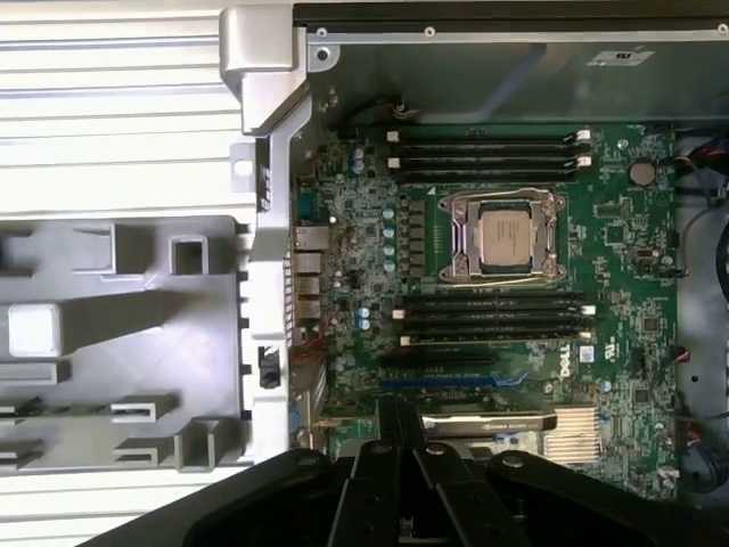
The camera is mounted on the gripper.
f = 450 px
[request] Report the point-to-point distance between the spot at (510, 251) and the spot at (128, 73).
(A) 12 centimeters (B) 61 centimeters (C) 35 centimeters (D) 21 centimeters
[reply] (C) 35 centimeters
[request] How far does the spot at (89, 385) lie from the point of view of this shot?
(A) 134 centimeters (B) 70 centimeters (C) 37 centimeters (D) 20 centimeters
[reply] (C) 37 centimeters
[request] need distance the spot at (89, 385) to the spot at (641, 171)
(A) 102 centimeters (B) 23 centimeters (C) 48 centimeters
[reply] (C) 48 centimeters
